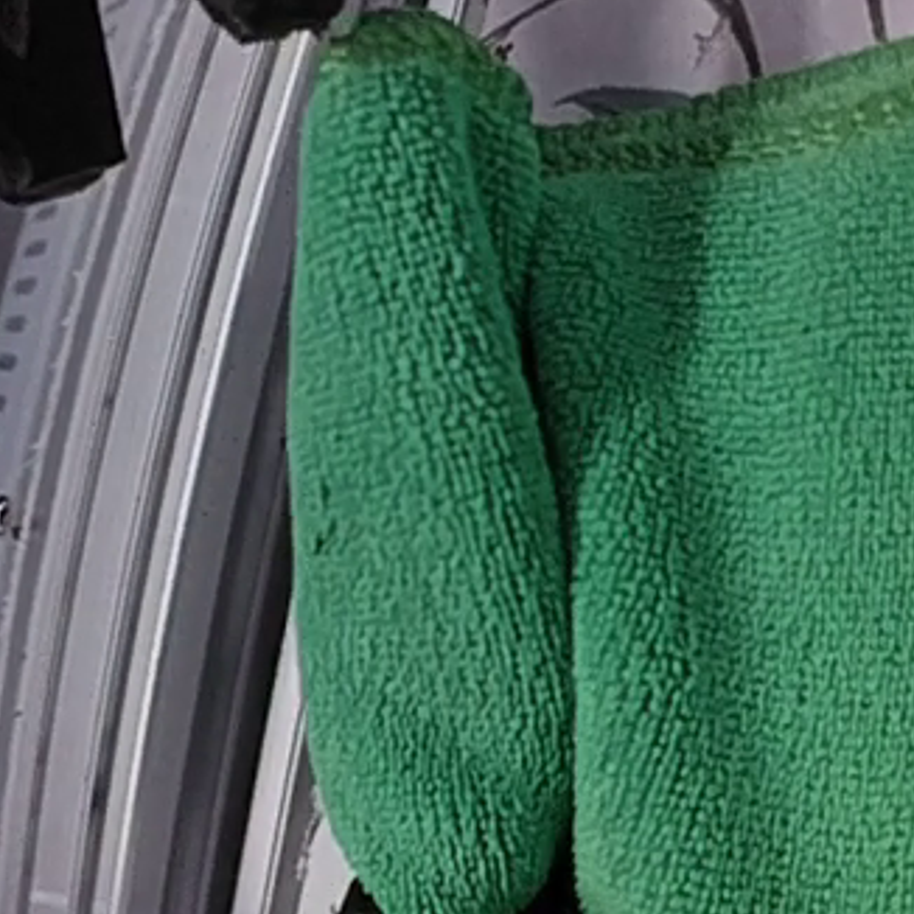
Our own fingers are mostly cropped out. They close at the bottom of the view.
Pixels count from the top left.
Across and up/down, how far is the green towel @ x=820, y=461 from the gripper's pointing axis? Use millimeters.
Right 31 mm, then up 50 mm.

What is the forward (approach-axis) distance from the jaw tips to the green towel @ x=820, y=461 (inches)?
0.3 in.

